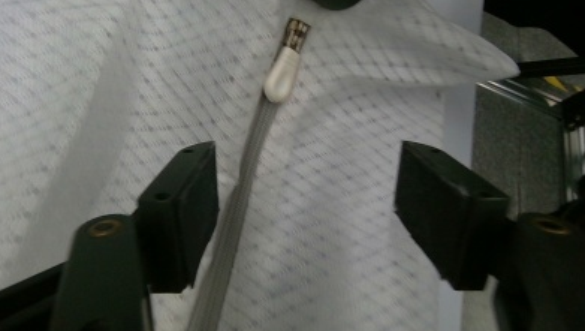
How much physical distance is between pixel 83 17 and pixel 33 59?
0.026 metres

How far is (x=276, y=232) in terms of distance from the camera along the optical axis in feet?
0.410

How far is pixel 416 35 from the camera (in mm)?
156

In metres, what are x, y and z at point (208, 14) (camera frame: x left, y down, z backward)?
(0.038, -0.069, -0.147)

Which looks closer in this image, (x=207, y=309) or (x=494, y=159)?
(x=207, y=309)

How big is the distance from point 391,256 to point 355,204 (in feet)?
0.084

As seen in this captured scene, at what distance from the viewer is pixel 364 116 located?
151 millimetres

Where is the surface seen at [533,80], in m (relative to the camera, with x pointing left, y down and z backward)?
(-0.855, -0.303, -1.156)

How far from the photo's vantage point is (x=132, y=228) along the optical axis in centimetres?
6.3

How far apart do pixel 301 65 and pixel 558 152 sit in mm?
1274

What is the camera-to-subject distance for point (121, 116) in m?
0.125

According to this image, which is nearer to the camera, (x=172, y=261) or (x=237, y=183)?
(x=172, y=261)

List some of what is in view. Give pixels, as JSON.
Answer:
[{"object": "white mesh cloth", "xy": [344, 171]}]

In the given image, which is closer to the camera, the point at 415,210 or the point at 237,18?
the point at 415,210

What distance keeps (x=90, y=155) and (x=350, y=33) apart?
0.409ft

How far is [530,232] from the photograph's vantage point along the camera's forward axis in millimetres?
65

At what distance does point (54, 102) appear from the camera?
0.119m

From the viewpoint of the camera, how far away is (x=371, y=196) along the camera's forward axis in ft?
0.455
